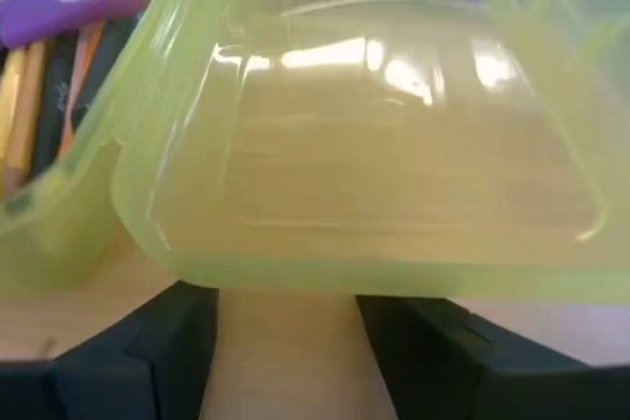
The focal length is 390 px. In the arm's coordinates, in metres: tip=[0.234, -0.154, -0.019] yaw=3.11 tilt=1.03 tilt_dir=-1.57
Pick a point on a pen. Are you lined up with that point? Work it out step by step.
Pen: at (28, 106)
Where the gripper would land if lowered vertically: (297, 286)
Error right in the image ≈ -0.101 m
Error up in the image ≈ 0.073 m
Image right, in the arm's axes = (cos(yaw), sin(yaw)) = (cos(3.11), sin(3.11)) = (-1.000, 0.032)
Image up, in the arm's axes = (-sin(yaw), cos(yaw)) = (-0.032, -1.000)
Move = error right * image right + error up * image up = -0.101 * (-1.000, 0.032) + 0.073 * (-0.032, -1.000) = (0.099, -0.076) m
Target = tip + move = (0.234, -0.154) + (0.099, -0.076) = (0.333, -0.230) m
Length of the move = sqrt(0.099^2 + (-0.076)^2) = 0.125 m
Lined up (within 0.02 m)? 0.125 >= 0.02, so no
